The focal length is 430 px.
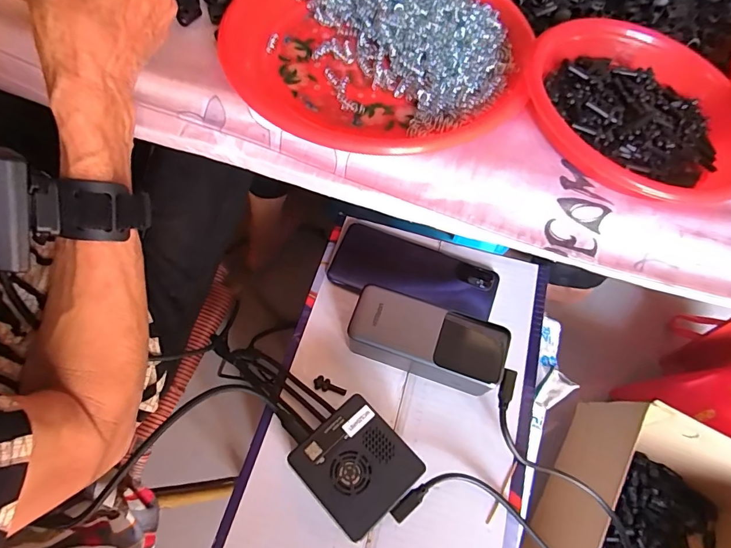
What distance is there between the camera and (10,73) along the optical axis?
35.1 cm

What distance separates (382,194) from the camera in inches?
12.08

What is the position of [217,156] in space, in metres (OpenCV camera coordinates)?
(-0.116, -0.090, 0.336)

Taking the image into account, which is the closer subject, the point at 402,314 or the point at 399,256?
the point at 402,314

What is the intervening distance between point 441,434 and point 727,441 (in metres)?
0.449

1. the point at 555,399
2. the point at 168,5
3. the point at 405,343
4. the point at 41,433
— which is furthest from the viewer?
the point at 555,399

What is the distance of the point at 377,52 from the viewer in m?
0.345

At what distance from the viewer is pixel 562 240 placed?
294 millimetres

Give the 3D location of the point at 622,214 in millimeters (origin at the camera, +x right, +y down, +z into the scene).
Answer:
(164, -37, 285)

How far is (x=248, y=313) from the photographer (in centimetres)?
59.1

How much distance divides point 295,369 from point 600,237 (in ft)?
0.847

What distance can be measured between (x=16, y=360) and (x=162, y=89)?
8.62 inches

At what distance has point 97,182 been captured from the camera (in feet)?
0.836

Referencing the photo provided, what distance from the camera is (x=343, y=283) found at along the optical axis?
1.399 ft

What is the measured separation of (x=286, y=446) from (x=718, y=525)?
2.283ft

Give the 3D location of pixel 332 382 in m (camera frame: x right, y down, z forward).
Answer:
(-0.030, 0.099, 0.380)

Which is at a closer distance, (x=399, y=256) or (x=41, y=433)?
(x=41, y=433)

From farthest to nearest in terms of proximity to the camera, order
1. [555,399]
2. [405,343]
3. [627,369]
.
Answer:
1. [627,369]
2. [555,399]
3. [405,343]

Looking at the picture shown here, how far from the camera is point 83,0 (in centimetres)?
23.4

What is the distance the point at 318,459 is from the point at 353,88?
10.82 inches

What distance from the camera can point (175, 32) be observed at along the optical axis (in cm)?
35.2

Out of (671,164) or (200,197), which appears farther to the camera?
(200,197)

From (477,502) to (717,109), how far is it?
347 millimetres
